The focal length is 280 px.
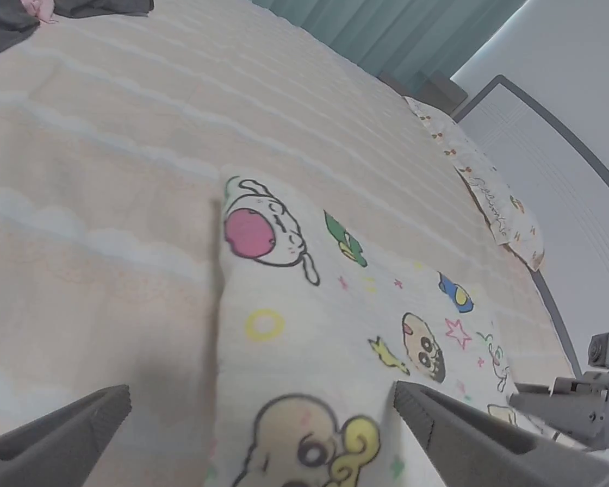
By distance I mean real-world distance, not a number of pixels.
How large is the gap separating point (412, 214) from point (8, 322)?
399 millimetres

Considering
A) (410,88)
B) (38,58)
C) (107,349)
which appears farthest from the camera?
(410,88)

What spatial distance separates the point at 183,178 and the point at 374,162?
0.985ft

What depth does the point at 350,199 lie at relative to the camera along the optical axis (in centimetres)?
28.2

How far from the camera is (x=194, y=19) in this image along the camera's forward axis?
38.2 cm

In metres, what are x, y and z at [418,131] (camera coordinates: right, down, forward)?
(0.388, -0.370, 0.890)

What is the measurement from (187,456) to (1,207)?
138mm

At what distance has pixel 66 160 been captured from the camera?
4.71 inches

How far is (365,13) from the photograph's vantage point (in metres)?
1.199

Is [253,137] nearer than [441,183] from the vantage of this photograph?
Yes

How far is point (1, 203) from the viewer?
85 mm

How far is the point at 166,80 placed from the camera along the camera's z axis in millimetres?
221

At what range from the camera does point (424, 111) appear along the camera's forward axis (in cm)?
104.1

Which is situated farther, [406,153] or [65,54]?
[406,153]

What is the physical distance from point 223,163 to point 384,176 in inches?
10.05

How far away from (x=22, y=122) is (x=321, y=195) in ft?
0.763

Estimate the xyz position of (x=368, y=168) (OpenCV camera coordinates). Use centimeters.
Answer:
(8.5, -9.8, 36.6)

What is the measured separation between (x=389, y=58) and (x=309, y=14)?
53.0 cm

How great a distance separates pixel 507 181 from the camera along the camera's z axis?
107.2 cm

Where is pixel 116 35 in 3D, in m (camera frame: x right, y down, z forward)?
(-0.197, -0.234, 0.224)

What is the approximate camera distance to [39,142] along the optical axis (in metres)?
0.113

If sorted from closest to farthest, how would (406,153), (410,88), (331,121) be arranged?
(331,121), (406,153), (410,88)
